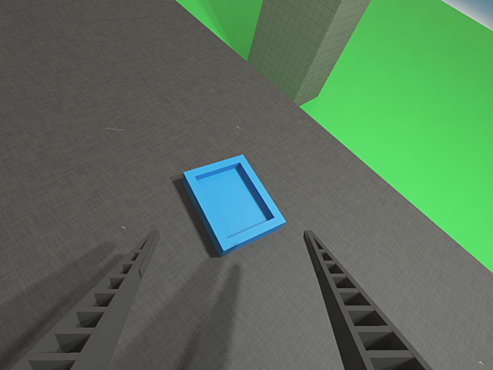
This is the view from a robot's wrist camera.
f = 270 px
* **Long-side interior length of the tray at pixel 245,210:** 6.5 centimeters
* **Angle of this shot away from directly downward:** 36 degrees
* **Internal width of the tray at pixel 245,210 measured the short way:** 4.7 centimeters
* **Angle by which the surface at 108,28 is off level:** 0 degrees
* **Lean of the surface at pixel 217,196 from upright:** 90 degrees
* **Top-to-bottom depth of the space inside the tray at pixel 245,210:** 0.8 centimeters
